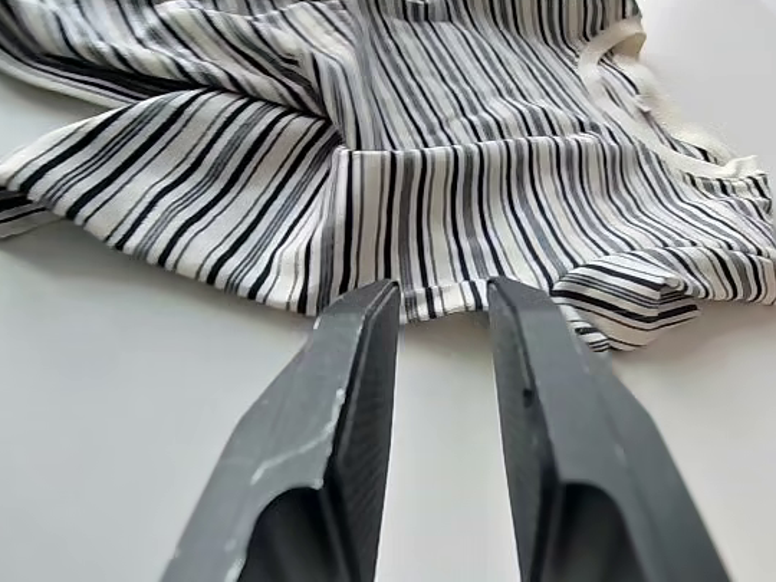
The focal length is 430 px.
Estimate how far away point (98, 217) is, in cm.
17.9
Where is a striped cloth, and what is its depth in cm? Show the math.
Location: (437, 121)
Edges: (39, 85), (763, 174)
Size in pixels = √((763 − 39)² + (174 − 85)²) = 729 px
Real size ≈ 42.2 cm
Distance = focal length × real size / size in pixels = 430 × 42.2 / 729 = 24.9 cm
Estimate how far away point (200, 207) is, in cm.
19.5
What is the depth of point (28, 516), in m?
0.13
